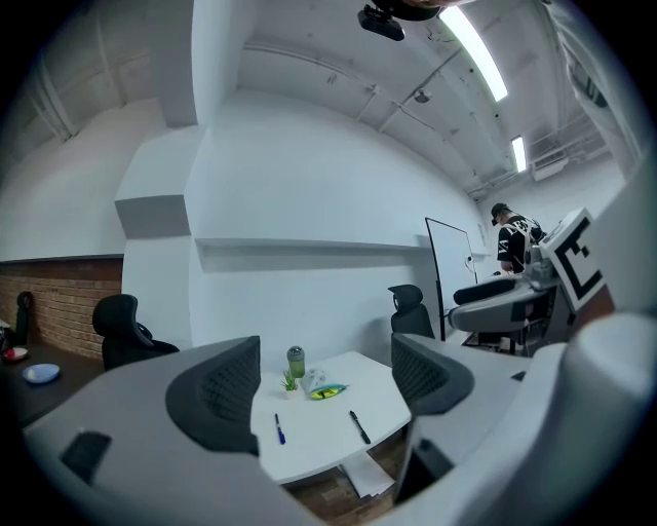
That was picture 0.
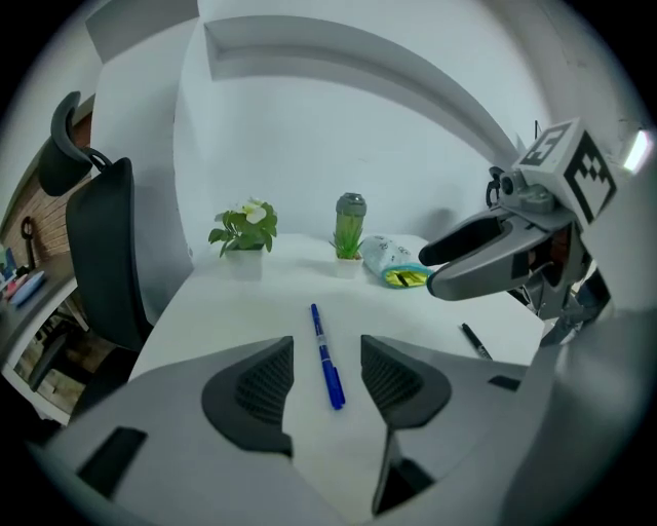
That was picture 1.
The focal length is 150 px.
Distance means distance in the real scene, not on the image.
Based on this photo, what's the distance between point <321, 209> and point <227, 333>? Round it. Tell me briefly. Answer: roughly 0.54 m
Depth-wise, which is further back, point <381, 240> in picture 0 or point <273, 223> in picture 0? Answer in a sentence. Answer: Point <381, 240> in picture 0 lies farther out.
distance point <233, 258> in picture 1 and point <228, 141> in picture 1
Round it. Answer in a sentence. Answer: My estimate is 0.47 m.
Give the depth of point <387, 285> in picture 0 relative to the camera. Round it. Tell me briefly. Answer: Depth: 1.28 m.
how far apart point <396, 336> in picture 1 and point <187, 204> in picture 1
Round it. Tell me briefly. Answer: Straight line: 0.58 m.
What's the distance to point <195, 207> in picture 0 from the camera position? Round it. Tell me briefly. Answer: Close to 0.62 m.
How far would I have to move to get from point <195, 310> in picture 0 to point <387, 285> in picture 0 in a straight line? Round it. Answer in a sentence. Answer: It comes to 1.35 m.
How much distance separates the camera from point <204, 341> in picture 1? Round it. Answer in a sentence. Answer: Its depth is about 0.15 m.
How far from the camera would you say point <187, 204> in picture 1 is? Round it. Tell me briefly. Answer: Maybe 0.34 m.
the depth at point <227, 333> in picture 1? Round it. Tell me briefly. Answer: Roughly 0.17 m.
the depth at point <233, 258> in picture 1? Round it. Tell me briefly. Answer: Close to 0.24 m.
